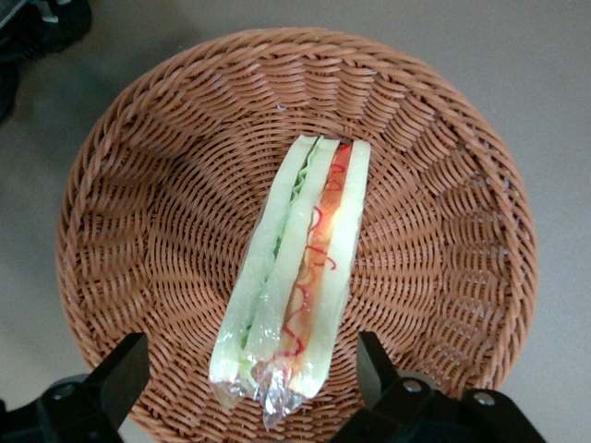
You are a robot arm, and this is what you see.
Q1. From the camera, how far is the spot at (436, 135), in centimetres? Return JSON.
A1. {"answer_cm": 20.8}

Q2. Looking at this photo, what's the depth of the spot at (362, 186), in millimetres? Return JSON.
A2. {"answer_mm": 202}

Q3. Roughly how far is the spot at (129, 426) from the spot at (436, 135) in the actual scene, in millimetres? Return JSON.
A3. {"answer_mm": 337}

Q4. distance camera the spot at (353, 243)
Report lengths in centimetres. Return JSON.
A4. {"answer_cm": 18.3}

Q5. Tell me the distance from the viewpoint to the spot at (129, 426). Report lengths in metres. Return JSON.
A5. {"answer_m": 0.310}

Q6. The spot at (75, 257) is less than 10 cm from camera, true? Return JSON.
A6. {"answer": false}

